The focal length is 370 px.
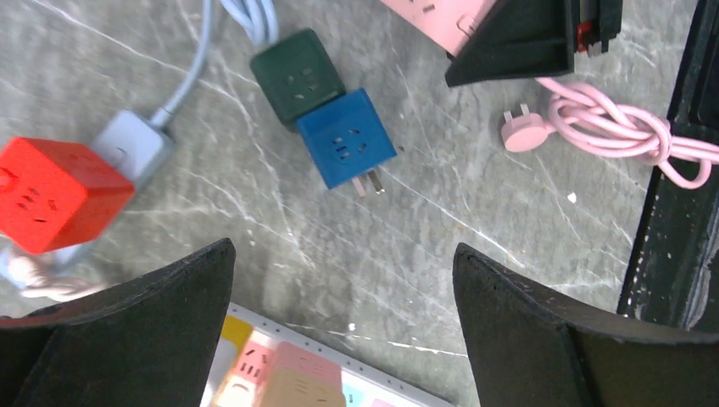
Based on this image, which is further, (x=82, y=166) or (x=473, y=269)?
(x=82, y=166)

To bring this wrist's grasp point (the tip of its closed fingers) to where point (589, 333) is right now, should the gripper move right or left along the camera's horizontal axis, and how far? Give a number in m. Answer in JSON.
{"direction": "right", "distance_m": 0.045}

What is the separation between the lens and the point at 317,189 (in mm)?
337

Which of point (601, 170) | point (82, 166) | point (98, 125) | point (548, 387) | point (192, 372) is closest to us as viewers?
point (548, 387)

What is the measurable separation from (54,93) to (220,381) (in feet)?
0.943

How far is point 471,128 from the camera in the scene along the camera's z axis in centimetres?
34.0

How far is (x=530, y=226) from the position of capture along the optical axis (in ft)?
1.148

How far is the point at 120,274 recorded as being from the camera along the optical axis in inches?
13.11

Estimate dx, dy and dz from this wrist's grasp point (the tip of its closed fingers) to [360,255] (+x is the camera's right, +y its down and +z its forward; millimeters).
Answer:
(8, 29, 194)

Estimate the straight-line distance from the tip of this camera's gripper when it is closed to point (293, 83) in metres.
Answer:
0.171

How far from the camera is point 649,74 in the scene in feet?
1.134

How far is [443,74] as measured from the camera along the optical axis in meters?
0.336

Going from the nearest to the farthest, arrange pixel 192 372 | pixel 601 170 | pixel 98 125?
pixel 192 372 → pixel 98 125 → pixel 601 170

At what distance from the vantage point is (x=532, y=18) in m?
0.214

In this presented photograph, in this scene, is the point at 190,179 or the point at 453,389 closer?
the point at 190,179

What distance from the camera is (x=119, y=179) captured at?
28.5 cm

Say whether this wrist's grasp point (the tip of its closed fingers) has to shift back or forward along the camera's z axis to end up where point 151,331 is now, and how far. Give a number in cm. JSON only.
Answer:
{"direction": "back", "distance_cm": 6.1}

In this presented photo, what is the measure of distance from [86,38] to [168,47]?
70 mm

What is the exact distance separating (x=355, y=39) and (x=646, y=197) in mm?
319

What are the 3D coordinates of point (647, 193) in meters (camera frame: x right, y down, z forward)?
(0.282, -0.012, 0.354)

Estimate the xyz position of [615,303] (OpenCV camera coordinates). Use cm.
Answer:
(25.6, 9.8, 36.0)

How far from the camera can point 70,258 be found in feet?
1.077

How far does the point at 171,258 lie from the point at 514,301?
1.061 feet

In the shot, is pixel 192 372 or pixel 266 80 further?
pixel 266 80

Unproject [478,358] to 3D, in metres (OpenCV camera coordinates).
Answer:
(0.038, 0.049, 0.117)

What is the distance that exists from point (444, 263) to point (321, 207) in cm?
12.8

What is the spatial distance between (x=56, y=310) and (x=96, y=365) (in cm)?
2.0
